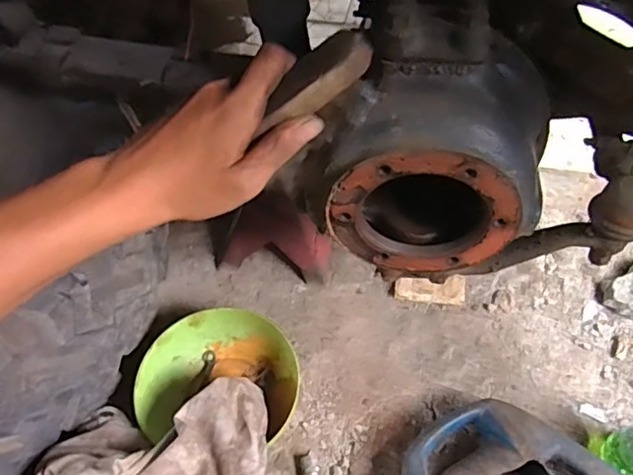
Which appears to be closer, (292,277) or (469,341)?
(469,341)

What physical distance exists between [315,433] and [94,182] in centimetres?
47.9

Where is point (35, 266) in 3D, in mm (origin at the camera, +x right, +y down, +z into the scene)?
(-158, 17, 317)

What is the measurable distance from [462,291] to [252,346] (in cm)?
31.2

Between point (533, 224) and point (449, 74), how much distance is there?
0.130 m

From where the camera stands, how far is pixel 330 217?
41.5 cm

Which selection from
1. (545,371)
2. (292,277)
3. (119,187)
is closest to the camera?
(119,187)

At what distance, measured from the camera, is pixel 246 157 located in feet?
1.139

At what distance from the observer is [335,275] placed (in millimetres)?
823

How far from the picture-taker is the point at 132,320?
678 millimetres

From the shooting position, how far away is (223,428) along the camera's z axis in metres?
0.583

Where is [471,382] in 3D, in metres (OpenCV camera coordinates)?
(0.209, 0.197, 0.717)

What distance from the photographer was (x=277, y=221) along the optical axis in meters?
0.777

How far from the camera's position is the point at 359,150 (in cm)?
36.8

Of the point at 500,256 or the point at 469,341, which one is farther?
the point at 469,341

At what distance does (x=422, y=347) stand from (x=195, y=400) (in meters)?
0.317

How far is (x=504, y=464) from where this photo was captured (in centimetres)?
58.5

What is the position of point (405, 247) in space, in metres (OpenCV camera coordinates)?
(0.073, 0.008, 0.445)

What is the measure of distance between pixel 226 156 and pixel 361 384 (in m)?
0.480

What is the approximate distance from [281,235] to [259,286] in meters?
0.094

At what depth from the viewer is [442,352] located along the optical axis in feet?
2.425

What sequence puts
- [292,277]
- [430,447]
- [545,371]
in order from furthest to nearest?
[292,277] → [545,371] → [430,447]

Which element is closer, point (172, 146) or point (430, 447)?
point (172, 146)
